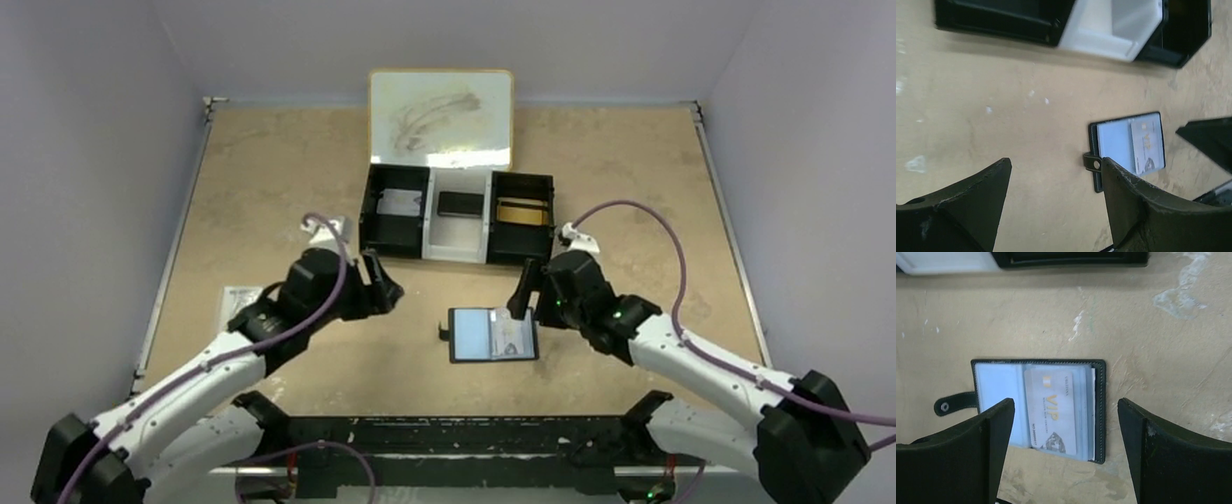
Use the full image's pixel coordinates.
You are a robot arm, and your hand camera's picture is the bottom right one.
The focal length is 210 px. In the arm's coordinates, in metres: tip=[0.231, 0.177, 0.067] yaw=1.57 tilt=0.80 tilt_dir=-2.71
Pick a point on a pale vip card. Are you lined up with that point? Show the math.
Pale vip card: pixel (1052, 412)
Where the gripper would land, going straight down: (1084, 390)
Error right in the image ~ -0.033 m
Error up in the image ~ -0.025 m
Image right, in the arm's axes = (cos(yaw), sin(yaw)) = (cos(1.57), sin(1.57)) = (0.001, 1.000)
Image up, in the arm's axes = (-sin(yaw), cos(yaw)) = (-1.000, 0.001)
Move = error right * image right + error up * image up = -0.033 * (0.001, 1.000) + (-0.025) * (-1.000, 0.001) = (0.025, -0.033) m
Target = tip + move = (0.231, 0.177) + (0.025, -0.033) = (0.256, 0.144) m
Distance to move = sqrt(0.025**2 + (-0.033)**2) = 0.041 m
Lined up (within 0.02 m)? 0.041 >= 0.02, so no
